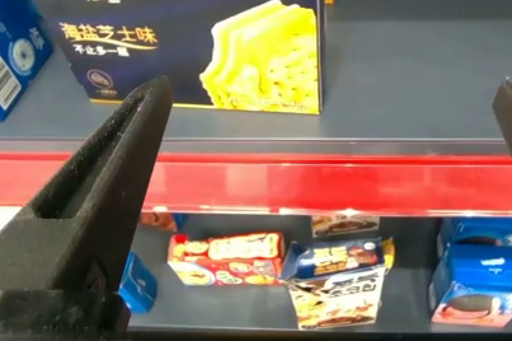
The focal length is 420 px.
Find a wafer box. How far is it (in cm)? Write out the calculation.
Location: (179, 17)
Endpoints: (46, 22), (323, 22)
Size in pixels = 323 - 46 = 277 px
Real size ≈ 15.8 cm
Distance = focal length · real size / size in pixels = 420 · 15.8 / 277 = 24.0 cm
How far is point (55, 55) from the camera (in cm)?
31.7
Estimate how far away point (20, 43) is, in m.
0.287
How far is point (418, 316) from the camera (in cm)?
56.9
